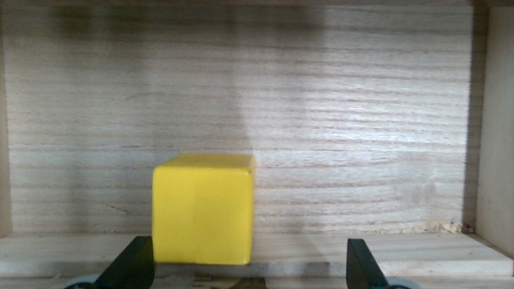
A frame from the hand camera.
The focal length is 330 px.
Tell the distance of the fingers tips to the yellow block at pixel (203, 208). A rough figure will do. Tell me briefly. 3 cm in a straight line.
